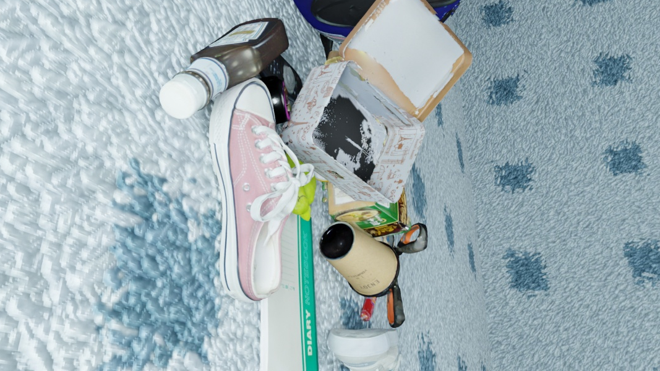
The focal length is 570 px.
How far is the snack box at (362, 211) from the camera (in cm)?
89.9
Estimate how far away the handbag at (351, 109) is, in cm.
92.7
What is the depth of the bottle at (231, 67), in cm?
57.4
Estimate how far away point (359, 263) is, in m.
0.823
